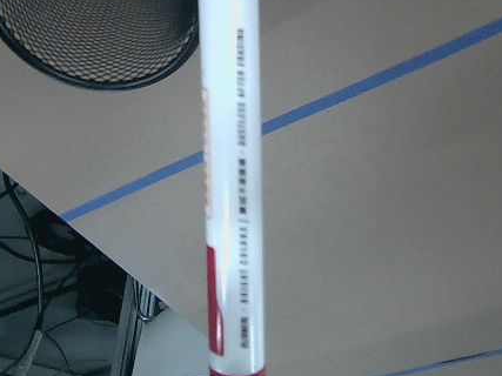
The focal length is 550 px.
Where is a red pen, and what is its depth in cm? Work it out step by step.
Location: (232, 150)
Edge pixels: (205, 163), (261, 162)
Apparent size = sqrt((261 - 205)^2 + (163 - 162)^2) = 56 px
True size: about 1.3 cm
Distance = focal length * true size / apparent size = 550 * 1.3 / 56 = 12.8 cm
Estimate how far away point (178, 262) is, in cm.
49.6
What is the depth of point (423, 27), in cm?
32.9
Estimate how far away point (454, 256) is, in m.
0.474
